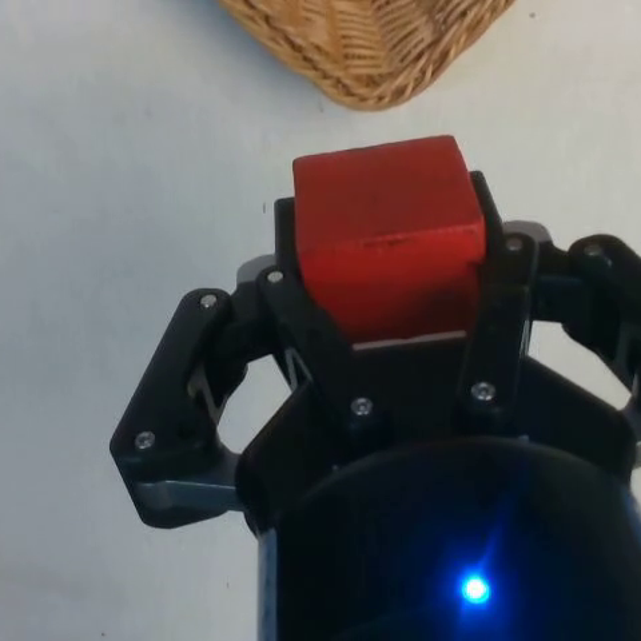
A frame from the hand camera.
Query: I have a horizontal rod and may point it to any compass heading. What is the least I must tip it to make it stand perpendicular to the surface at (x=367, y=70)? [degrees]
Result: 31°
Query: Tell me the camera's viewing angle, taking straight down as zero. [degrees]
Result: 36°
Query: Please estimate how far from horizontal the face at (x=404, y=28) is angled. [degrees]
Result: 64°
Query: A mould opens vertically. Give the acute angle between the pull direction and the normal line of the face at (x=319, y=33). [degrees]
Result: 71°
